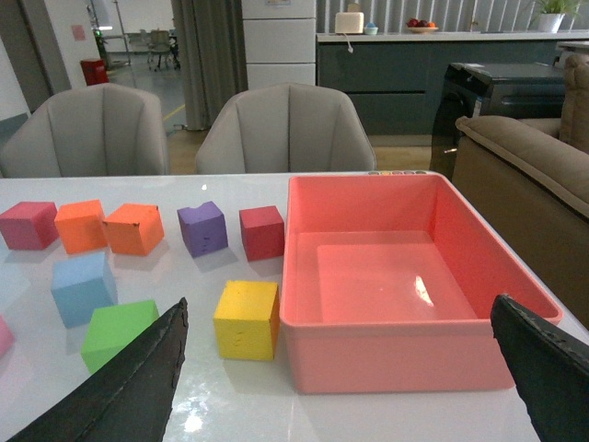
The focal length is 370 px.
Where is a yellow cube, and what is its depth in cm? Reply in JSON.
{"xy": [247, 318], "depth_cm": 37.2}
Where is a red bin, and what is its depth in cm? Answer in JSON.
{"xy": [396, 355], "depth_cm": 32.8}
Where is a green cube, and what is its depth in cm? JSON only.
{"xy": [118, 331], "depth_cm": 35.8}
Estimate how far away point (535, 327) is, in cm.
8.2
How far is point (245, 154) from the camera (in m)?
1.067
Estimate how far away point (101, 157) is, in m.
1.110
